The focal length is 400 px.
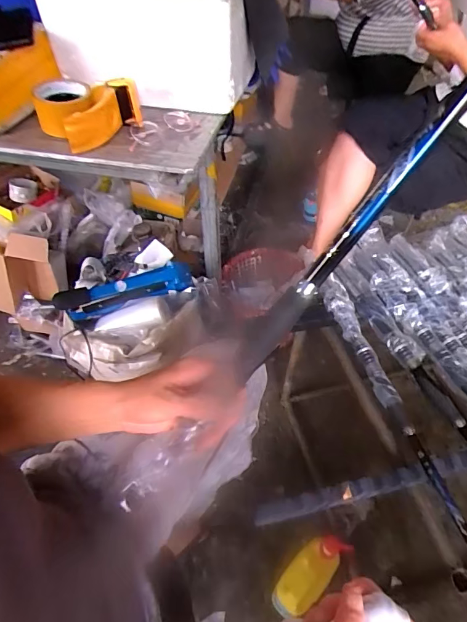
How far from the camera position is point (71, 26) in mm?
713

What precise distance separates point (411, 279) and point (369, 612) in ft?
2.10

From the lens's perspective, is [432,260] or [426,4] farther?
[426,4]

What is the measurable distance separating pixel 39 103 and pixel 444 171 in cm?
102.8

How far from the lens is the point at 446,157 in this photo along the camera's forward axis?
1093mm

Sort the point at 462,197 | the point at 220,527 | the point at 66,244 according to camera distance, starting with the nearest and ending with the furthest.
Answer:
the point at 220,527 < the point at 462,197 < the point at 66,244

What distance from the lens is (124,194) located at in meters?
1.46

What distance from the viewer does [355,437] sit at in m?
1.18

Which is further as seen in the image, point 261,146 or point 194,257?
point 261,146

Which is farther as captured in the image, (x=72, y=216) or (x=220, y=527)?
(x=72, y=216)

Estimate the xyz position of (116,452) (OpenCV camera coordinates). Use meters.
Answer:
(-0.146, 0.176, 0.501)

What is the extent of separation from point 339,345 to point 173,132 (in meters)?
0.49

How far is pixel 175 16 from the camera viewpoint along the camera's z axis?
0.66 m

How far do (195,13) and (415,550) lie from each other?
1.20 metres

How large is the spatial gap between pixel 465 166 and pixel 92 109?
38.97 inches

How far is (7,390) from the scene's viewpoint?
382 mm

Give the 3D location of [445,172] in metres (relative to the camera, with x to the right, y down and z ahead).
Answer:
(0.595, -0.389, 1.133)

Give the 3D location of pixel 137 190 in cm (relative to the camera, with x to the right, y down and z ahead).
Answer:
(-35.0, -44.0, 147.2)

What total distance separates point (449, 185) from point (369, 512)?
92.7 cm

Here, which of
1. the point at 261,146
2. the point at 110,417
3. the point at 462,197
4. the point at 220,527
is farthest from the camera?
the point at 261,146

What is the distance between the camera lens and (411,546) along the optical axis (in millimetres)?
968

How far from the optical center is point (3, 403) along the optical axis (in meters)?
0.38

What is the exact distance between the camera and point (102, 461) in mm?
495
